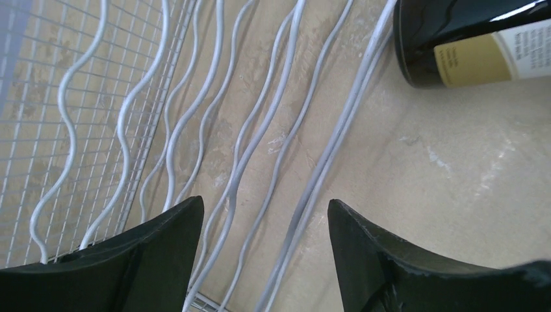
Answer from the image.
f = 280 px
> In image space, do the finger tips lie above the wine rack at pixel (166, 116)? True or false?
False.
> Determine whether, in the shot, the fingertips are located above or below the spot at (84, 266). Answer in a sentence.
In the shot, the fingertips are above the spot at (84, 266).
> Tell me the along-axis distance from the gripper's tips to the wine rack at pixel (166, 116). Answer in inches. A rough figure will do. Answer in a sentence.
In the gripper's forward direction, the gap from the tips to the wine rack at pixel (166, 116) measures 5 inches.
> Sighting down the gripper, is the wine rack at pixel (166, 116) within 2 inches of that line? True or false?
false
